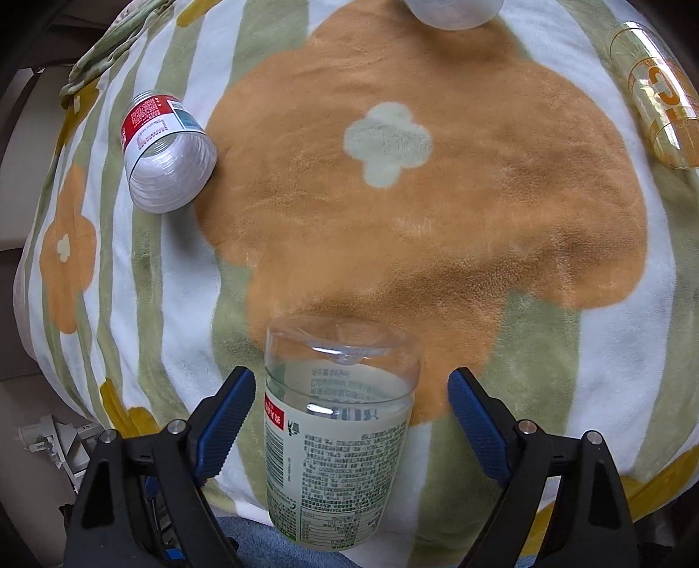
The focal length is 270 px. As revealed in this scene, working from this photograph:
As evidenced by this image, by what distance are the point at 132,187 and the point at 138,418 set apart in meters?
0.266

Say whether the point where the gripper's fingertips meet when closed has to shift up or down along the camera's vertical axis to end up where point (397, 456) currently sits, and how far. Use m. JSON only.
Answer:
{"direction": "down", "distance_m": 0.028}

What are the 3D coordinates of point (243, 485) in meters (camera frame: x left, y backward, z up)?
(0.091, -0.178, -0.162)

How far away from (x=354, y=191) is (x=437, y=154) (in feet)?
0.145

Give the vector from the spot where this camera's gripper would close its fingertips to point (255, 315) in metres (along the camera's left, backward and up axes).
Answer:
(0.055, -0.019, 0.027)

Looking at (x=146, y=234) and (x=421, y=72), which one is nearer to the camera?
(x=421, y=72)

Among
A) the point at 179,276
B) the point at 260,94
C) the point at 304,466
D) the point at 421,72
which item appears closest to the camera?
the point at 304,466

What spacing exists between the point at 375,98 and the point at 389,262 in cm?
9.1

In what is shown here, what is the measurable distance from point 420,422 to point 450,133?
0.141 m

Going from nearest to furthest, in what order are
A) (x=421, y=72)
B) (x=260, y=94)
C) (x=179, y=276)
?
1. (x=421, y=72)
2. (x=260, y=94)
3. (x=179, y=276)

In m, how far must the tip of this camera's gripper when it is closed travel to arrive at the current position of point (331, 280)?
0.046

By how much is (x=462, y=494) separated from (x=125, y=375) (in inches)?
13.87

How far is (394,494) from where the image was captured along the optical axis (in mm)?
125

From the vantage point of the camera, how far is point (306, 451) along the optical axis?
0.262ft

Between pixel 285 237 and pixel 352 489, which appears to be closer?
pixel 352 489

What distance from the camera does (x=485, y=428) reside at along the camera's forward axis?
0.072 meters

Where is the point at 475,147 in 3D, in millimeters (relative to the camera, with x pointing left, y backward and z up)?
(-57, -97, 68)

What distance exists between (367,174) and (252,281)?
0.088 meters

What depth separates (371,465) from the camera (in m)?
0.083

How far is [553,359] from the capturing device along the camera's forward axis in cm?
9.1

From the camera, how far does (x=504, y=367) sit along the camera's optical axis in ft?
0.336

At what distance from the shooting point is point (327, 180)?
0.129 metres

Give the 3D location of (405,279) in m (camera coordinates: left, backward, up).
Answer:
(-0.025, -0.118, 0.008)

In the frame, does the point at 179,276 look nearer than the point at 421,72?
No

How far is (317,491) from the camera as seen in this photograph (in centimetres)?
8.0

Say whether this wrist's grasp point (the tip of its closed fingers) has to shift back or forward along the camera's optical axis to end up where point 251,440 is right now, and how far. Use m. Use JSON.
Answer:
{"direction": "forward", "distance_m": 0.036}

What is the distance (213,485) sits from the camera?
0.207 meters
